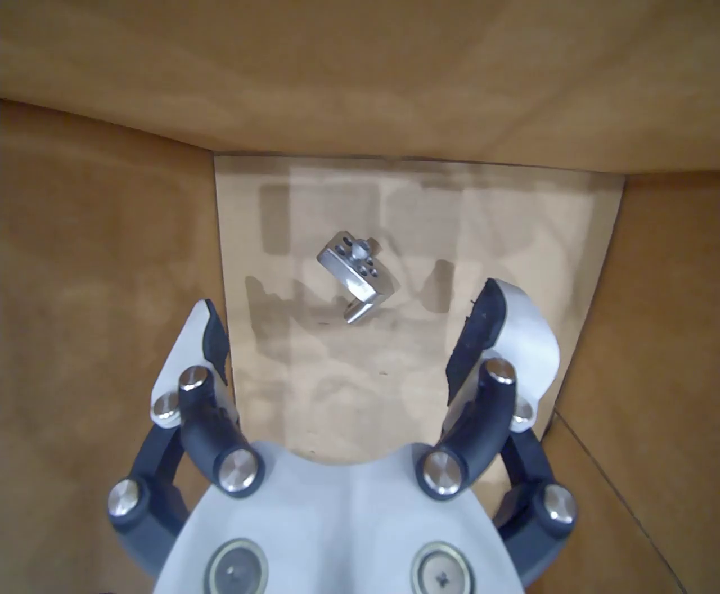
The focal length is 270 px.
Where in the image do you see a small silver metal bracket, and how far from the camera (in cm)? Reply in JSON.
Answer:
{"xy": [358, 271], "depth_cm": 12.3}

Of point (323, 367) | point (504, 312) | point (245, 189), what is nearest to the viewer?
point (504, 312)

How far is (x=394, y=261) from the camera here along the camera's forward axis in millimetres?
150

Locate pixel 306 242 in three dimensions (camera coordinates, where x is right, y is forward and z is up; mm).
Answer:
(-26, 153, 25)

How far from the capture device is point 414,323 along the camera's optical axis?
0.160 m

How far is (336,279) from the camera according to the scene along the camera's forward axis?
0.158 meters

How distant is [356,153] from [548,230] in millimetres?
106

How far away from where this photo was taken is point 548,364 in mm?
77

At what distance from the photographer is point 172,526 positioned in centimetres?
5.6

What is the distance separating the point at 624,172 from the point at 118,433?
0.249 meters

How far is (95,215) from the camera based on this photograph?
0.089m

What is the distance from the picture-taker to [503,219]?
0.447ft

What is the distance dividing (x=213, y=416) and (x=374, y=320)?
10.7 cm

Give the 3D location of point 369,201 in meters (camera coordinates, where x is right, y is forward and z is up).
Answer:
(0.009, 0.142, 0.045)

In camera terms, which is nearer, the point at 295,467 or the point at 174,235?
the point at 295,467

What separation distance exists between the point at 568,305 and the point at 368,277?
11.7cm

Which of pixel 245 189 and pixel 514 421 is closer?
pixel 514 421

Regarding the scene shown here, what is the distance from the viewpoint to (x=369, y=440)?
0.192 metres
